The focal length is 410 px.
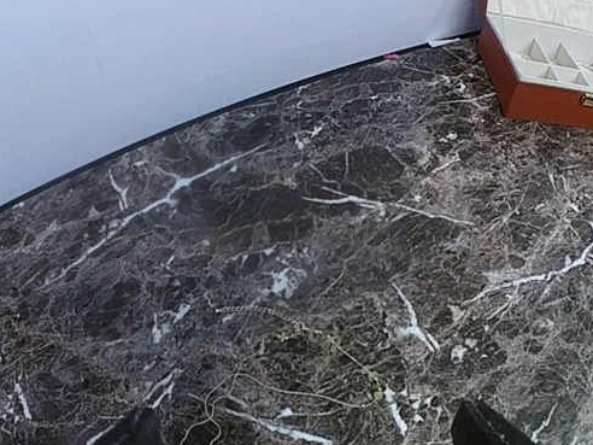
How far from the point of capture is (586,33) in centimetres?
50.4

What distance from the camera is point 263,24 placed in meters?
0.460

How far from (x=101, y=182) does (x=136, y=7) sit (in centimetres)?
19.9

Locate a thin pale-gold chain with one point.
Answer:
(287, 391)

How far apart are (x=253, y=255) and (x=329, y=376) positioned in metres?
0.130

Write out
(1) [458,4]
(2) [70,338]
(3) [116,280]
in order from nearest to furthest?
1. (2) [70,338]
2. (3) [116,280]
3. (1) [458,4]

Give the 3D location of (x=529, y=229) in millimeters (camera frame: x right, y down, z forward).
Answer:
(234, 8, 370)

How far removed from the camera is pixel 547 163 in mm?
420

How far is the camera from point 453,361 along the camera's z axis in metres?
0.303

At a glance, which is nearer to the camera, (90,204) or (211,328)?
(211,328)

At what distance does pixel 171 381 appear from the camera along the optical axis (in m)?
0.307

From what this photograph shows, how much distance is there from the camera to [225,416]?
0.290m

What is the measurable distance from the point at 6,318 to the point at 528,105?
639 millimetres

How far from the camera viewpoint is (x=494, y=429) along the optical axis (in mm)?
75

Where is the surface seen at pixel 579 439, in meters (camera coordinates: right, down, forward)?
(0.227, 0.177, 0.248)

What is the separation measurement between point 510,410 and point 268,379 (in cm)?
19.4

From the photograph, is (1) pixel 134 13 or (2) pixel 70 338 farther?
(1) pixel 134 13

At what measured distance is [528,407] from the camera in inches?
10.74
